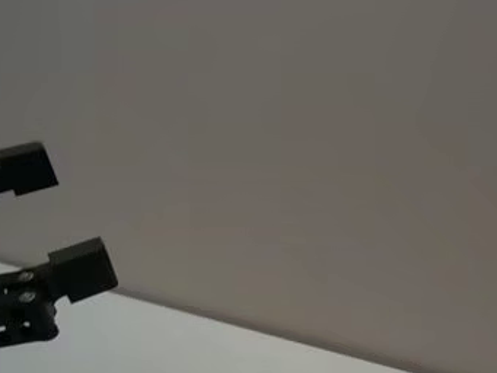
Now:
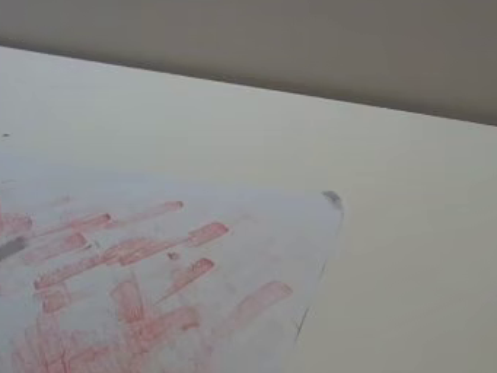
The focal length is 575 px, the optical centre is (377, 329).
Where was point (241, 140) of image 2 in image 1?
out of view
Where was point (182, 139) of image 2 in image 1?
out of view
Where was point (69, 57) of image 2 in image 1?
[257, 331]
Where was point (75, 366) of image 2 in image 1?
out of view
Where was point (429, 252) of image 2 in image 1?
out of view
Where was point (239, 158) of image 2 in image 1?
out of view
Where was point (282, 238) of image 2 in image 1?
out of view
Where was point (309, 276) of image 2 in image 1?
out of view
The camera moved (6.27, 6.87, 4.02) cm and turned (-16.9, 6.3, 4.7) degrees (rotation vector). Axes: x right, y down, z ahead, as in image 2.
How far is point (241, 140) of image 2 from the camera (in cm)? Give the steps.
In image 1: out of view, so can't triangulate
Depth ≈ 34.7 cm
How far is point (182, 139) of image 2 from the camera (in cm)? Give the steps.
In image 1: out of view, so can't triangulate
Depth ≈ 34.6 cm
